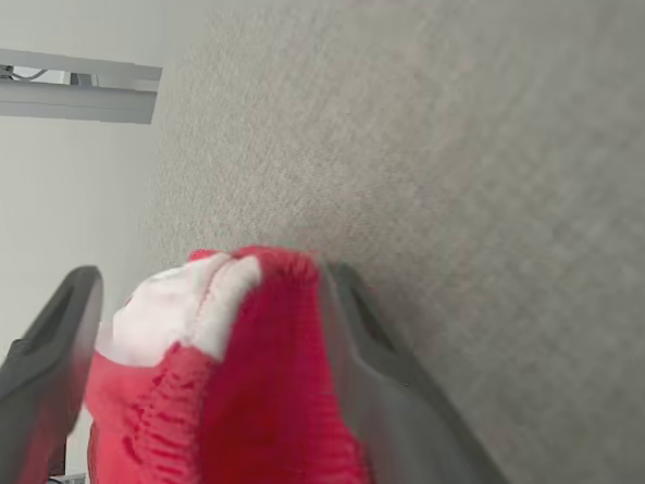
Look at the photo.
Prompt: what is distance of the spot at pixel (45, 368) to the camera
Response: I'd estimate 7.5 centimetres.

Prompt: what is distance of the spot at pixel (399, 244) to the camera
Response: I'd estimate 11.6 centimetres.

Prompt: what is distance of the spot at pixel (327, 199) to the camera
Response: I'd estimate 13.9 centimetres.

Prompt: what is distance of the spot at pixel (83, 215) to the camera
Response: I'd estimate 66.0 centimetres.

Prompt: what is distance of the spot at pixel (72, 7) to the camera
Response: I'd estimate 49.8 centimetres.

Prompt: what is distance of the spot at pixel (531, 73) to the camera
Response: I'd estimate 9.1 centimetres.

